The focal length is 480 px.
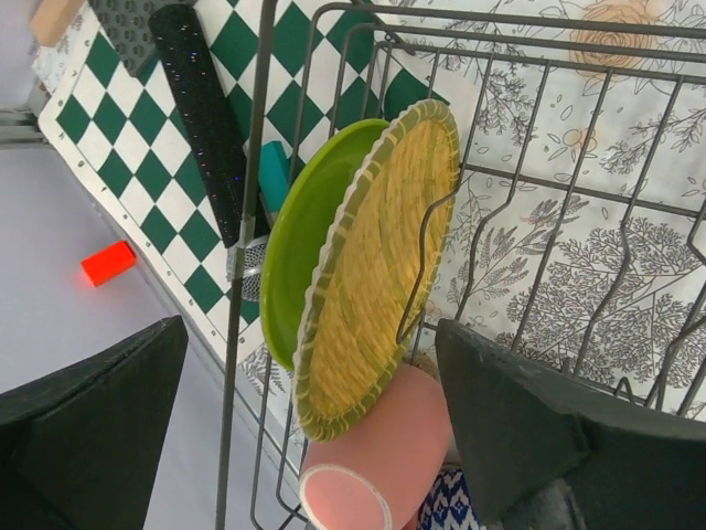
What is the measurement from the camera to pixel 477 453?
0.374 feet

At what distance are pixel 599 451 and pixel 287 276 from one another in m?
0.175

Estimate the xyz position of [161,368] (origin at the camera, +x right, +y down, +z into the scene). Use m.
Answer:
(-0.052, 0.028, 0.125)

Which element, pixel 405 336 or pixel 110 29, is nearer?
pixel 405 336

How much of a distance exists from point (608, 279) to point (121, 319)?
44.7 centimetres

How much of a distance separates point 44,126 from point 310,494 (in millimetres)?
451

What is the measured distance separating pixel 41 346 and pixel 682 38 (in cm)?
51.7

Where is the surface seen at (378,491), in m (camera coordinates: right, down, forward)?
(0.013, 0.119, 0.248)

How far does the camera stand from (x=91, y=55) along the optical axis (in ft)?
1.399

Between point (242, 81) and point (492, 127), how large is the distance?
193 millimetres

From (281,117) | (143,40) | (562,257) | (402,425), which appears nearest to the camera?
(402,425)

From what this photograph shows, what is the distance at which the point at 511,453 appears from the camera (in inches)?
3.75

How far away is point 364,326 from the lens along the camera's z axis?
0.894 ft

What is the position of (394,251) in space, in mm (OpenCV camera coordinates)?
(23, -8, 274)

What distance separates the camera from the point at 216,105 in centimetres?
35.7

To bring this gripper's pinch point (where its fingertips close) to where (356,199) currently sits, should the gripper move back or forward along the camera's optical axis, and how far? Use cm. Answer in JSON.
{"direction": "forward", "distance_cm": 2.3}

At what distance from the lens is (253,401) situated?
18.31 inches

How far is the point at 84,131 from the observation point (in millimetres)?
455

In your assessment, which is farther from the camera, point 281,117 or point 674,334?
point 281,117

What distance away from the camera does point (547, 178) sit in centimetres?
29.5

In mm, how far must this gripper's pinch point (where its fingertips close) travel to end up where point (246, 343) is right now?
305

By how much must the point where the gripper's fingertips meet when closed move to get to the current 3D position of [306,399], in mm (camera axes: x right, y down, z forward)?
(-6, 37, 53)

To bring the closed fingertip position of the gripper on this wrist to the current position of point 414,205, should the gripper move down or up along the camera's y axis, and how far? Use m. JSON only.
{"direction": "up", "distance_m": 0.053}

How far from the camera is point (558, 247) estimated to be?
30.2cm

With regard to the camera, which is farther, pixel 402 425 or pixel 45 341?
pixel 45 341

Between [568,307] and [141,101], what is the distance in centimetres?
38.4

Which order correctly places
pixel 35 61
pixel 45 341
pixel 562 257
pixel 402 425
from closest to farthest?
pixel 402 425, pixel 562 257, pixel 45 341, pixel 35 61
